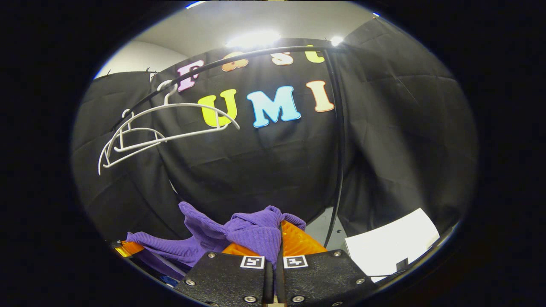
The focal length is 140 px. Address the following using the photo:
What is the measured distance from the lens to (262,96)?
0.937 m

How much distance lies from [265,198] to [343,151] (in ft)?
2.836

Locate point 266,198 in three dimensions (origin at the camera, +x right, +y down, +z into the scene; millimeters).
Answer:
(-54, 383, 1048)

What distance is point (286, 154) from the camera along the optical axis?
40.08 inches

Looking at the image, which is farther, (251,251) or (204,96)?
(204,96)

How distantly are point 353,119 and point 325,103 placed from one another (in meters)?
0.268

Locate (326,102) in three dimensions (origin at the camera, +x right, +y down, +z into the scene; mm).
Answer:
(428, -499, 955)

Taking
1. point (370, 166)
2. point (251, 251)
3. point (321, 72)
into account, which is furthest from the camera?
point (321, 72)

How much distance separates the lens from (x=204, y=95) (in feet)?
3.011

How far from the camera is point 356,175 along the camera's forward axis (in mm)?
1083

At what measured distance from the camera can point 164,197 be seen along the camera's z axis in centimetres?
80.3

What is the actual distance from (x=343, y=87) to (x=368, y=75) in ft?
1.026

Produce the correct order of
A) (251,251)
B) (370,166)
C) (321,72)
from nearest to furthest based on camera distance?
(251,251) < (370,166) < (321,72)

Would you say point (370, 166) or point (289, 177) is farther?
point (289, 177)

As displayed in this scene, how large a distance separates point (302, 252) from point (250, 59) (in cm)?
129.6

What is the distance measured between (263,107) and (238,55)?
74.9 centimetres

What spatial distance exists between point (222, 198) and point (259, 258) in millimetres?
1088

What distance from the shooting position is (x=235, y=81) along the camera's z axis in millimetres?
920

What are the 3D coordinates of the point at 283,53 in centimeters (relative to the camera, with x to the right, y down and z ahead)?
(8.9, -101.4, 85.2)

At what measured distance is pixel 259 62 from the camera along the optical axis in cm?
87.4

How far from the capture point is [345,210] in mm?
1107

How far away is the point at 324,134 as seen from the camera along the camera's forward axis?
1015 mm

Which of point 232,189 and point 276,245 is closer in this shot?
point 276,245
